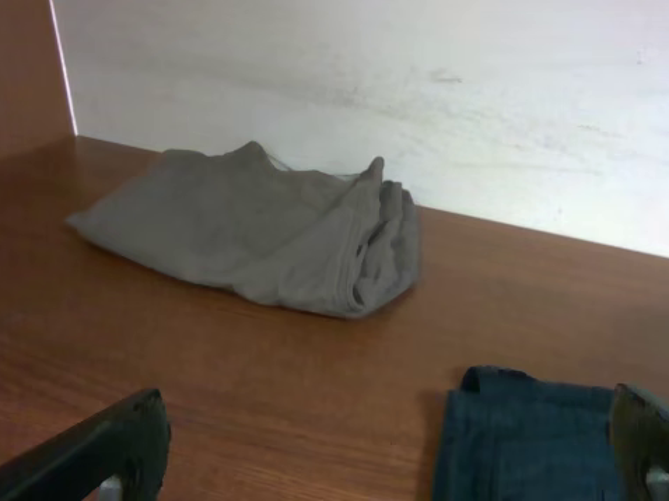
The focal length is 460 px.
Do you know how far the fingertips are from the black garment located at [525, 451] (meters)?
0.230m.

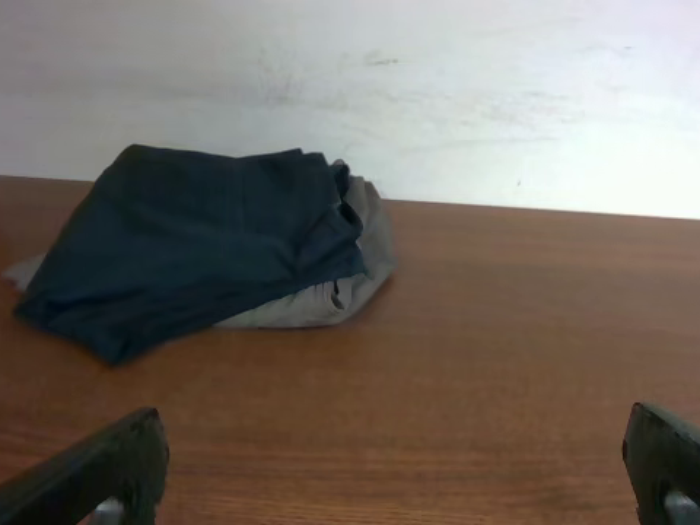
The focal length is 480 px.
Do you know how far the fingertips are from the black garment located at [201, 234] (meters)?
0.344m.

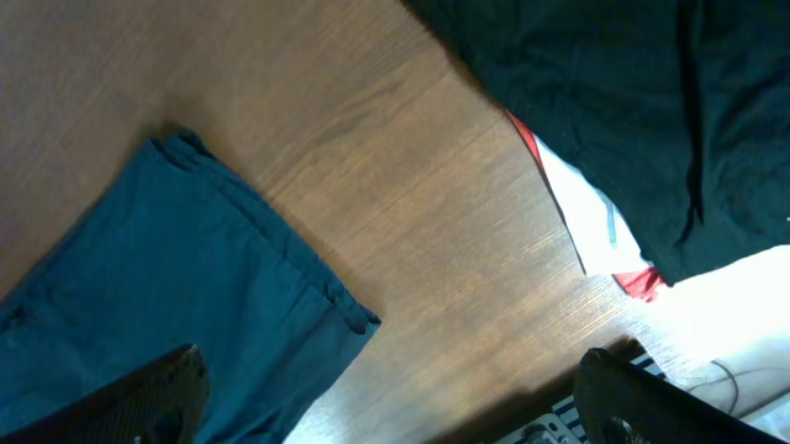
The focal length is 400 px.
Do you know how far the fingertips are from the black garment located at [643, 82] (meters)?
0.306m.

